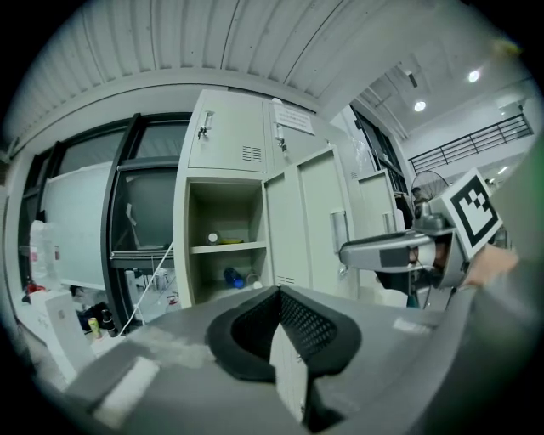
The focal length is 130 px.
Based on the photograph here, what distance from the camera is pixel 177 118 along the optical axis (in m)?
0.99

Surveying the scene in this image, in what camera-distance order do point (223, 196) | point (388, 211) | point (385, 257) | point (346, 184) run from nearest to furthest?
1. point (385, 257)
2. point (346, 184)
3. point (388, 211)
4. point (223, 196)

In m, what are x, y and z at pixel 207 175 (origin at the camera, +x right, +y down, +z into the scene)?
(-0.207, -0.142, 0.349)

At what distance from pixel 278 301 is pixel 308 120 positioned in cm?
79.3

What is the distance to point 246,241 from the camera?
0.75m

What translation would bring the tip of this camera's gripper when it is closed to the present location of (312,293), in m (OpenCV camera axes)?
(0.021, 0.004, -0.017)

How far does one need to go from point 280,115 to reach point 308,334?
28.30 inches

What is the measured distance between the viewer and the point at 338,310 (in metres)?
0.06

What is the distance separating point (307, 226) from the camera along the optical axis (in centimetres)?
31.5

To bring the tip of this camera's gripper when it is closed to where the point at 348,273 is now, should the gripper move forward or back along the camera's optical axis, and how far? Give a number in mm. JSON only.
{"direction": "forward", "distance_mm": 135}

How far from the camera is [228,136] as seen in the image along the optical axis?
1.285ft

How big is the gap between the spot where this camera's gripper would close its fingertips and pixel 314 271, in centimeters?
22.1

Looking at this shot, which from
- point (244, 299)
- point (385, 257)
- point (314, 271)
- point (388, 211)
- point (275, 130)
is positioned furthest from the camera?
point (275, 130)

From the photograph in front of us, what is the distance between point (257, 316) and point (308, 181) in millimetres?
313

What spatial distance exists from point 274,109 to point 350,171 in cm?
51.3

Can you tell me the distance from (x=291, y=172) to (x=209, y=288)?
620 millimetres

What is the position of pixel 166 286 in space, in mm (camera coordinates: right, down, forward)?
(-1304, 766, 1147)

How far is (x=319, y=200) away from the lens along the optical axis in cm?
29.7

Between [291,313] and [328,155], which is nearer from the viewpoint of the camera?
[291,313]

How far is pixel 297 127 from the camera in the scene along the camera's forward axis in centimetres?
52.6

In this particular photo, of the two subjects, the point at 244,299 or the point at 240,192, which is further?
the point at 240,192

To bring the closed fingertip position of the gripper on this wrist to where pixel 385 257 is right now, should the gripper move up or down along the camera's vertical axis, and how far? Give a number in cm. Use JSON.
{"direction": "up", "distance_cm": 1.9}

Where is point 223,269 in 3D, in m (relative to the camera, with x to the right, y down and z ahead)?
(-0.306, 0.274, 0.683)

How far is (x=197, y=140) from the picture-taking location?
0.35 metres

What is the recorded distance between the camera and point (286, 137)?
49.2cm

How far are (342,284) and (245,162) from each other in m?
0.45
